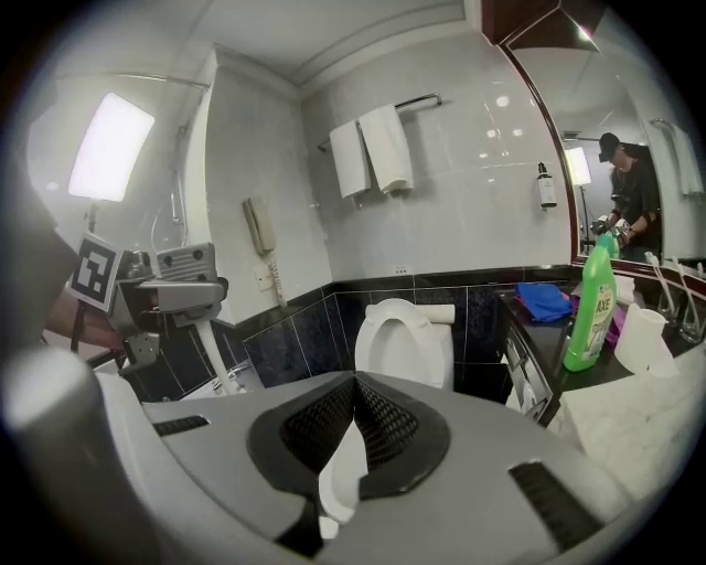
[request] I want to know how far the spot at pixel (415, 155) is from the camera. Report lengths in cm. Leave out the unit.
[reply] 57.6
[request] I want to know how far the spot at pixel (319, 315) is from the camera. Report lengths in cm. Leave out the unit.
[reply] 86.1
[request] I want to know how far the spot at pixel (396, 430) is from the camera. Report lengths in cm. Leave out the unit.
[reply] 6.2
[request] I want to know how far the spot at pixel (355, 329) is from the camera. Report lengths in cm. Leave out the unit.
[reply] 98.9
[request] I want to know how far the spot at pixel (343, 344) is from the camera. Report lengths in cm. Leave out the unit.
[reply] 103.4
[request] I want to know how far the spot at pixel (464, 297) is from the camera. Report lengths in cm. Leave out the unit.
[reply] 64.4
